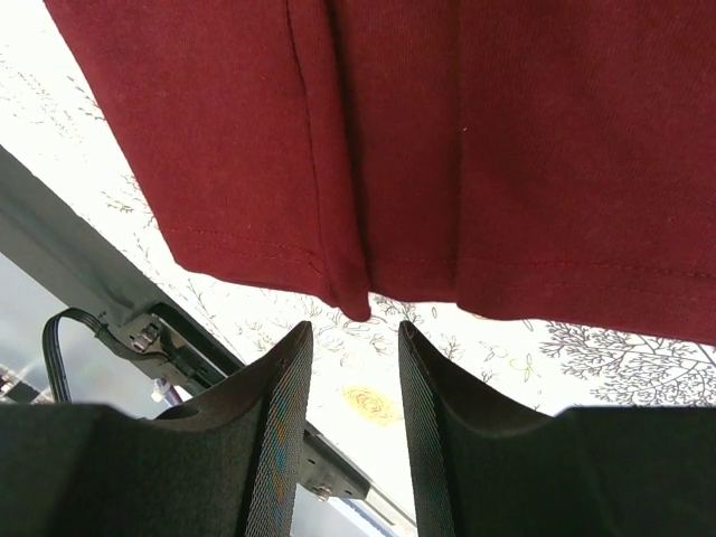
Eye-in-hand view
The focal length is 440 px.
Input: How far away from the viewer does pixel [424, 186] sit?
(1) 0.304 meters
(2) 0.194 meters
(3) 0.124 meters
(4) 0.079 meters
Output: (3)
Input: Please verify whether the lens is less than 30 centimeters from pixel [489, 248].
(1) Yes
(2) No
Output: (1)
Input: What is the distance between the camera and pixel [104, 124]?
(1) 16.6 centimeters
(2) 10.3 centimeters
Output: (1)
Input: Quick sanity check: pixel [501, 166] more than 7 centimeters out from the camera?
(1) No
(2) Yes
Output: (2)
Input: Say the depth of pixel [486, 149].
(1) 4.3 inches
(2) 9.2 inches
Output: (1)
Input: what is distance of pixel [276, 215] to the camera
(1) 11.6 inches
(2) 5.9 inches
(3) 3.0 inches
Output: (2)
